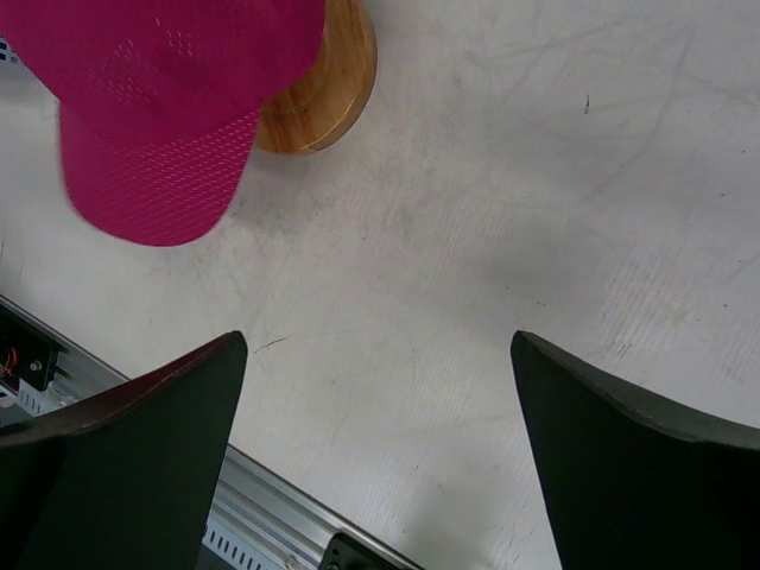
**Question:** Would an on-camera flash light the pink hat at <154, 95> less strongly than the metal rail at <273, 523>?
**Answer:** no

**Question:** Subtracting the camera distance of the pink hat at <154, 95> from that of the metal rail at <273, 523>, is the result negative or positive?
**Answer:** positive

